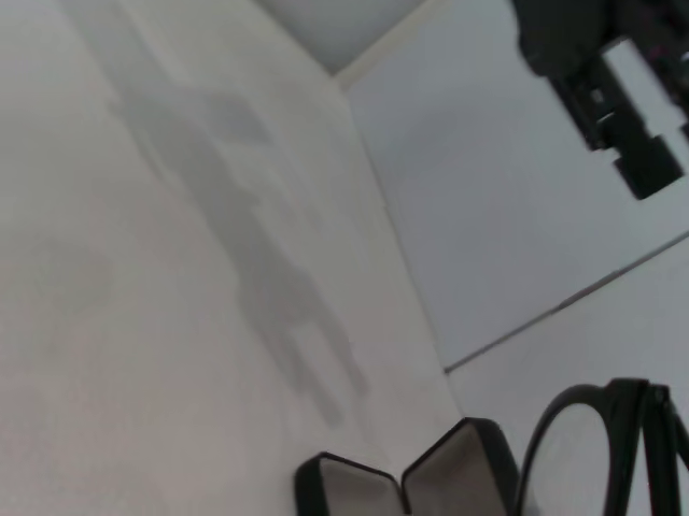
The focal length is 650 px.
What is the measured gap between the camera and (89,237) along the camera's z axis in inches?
11.28

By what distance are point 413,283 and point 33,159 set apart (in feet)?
1.231

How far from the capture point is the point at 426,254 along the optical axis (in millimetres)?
598

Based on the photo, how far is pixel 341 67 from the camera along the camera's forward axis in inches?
28.39

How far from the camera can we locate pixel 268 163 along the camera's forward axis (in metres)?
0.493

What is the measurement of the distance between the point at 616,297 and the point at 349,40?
1.301ft

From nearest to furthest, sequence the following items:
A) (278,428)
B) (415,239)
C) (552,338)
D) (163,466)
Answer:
(163,466), (278,428), (552,338), (415,239)

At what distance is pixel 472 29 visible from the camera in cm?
64.4

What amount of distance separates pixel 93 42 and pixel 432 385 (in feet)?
1.097

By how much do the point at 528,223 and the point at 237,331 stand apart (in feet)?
0.982

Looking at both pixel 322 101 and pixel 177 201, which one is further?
pixel 322 101

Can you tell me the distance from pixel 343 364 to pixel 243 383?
0.109 m

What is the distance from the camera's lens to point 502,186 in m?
0.572

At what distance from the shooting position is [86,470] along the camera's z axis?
0.220 metres

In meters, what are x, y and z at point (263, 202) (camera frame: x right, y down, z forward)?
(-0.061, -0.040, 0.449)

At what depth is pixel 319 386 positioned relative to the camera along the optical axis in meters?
0.376

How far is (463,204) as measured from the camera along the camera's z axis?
1.938ft

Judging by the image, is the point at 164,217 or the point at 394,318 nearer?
the point at 164,217

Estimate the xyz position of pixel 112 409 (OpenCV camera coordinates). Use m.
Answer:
(-0.088, 0.055, 0.243)

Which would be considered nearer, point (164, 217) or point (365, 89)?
point (164, 217)

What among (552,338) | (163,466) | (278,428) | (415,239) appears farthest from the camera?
(415,239)

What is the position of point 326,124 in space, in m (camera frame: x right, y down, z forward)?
(-0.025, -0.138, 0.659)

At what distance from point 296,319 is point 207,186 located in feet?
0.321
